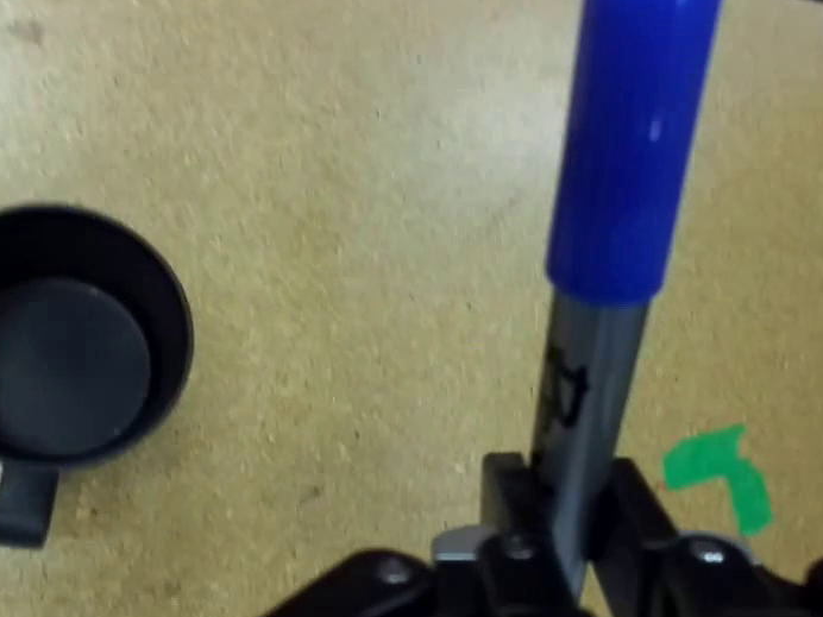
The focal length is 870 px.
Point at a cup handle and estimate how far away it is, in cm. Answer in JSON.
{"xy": [25, 491], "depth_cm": 29.4}
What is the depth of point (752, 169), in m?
0.491
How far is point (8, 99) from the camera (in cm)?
36.7
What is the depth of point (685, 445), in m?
0.459
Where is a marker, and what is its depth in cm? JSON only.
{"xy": [649, 16], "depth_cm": 10.8}
